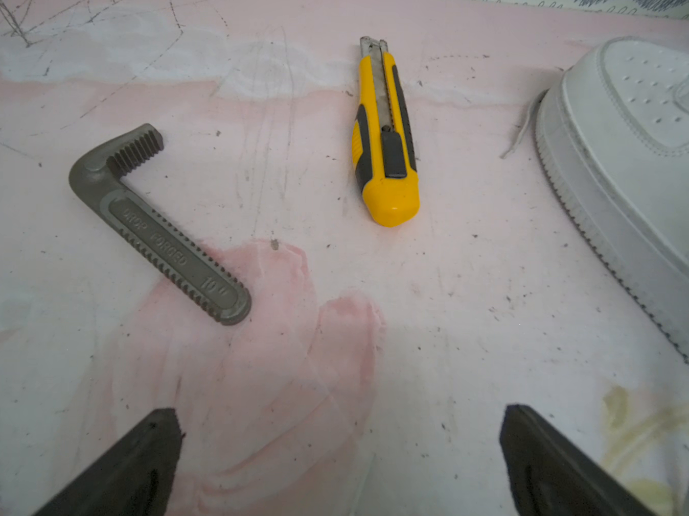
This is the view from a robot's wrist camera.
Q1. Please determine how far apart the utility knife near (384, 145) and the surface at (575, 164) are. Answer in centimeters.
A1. 11.0 centimeters

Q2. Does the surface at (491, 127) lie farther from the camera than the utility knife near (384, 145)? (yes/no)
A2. yes

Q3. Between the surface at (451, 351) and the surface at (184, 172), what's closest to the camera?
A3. the surface at (451, 351)

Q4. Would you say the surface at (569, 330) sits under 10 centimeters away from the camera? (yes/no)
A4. no

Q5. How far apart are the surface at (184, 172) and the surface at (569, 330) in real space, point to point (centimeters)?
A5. 21.3 centimeters

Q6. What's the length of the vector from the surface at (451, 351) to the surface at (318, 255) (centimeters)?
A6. 7.5 centimeters

